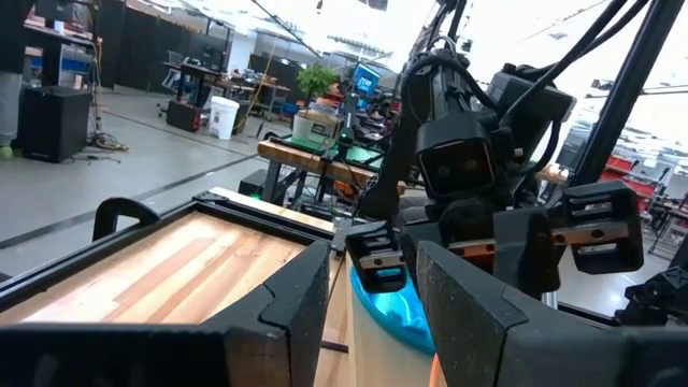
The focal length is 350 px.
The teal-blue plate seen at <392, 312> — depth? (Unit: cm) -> about 27.8 cm
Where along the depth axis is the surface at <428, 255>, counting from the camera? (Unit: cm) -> about 9.4 cm
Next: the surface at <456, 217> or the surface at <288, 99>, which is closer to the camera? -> the surface at <456, 217>
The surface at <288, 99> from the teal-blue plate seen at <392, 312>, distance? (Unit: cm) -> about 571.2 cm
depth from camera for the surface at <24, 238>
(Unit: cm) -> about 193.2 cm
